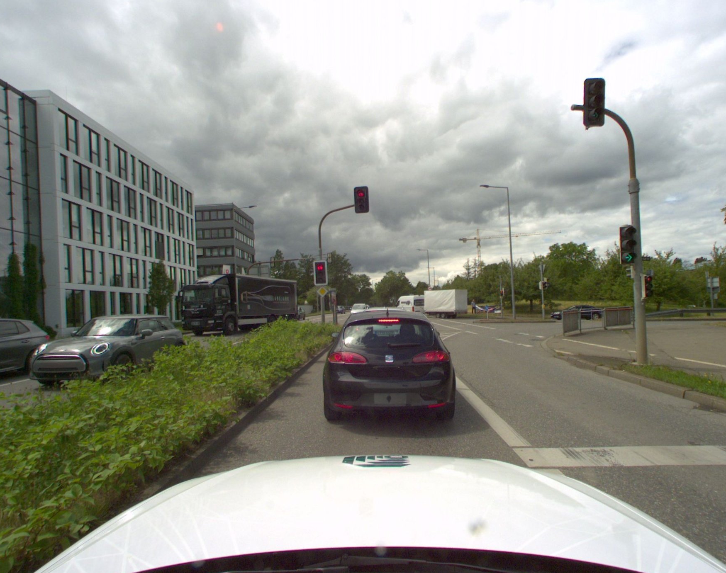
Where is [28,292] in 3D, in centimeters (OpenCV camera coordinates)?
(-2431, 49, 2972)

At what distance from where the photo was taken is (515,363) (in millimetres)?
10096

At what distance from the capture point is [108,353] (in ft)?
28.1

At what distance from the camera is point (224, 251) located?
244 ft

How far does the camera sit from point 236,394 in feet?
18.3

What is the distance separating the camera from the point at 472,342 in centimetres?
1569

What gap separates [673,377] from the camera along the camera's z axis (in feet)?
21.7

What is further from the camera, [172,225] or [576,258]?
[576,258]

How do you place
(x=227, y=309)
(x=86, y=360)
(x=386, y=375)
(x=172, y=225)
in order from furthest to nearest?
(x=172, y=225), (x=227, y=309), (x=86, y=360), (x=386, y=375)

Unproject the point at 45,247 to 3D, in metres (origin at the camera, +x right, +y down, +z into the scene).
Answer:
(-24.10, -2.84, 31.20)

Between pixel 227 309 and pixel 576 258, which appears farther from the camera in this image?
pixel 576 258

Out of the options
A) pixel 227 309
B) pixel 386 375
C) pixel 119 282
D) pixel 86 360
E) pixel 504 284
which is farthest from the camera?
pixel 504 284

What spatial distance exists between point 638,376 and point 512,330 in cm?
1456

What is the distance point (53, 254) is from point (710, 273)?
197 ft

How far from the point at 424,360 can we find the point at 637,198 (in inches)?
277

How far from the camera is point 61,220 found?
31875 millimetres

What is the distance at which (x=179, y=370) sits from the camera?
267 inches

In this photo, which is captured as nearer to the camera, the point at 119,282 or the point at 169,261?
the point at 119,282

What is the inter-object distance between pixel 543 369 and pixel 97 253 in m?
38.5

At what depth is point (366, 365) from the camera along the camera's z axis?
486 centimetres

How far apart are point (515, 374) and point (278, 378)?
4967mm

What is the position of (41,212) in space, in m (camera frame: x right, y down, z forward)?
(-24.44, -5.50, 31.30)

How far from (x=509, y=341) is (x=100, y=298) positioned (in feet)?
117
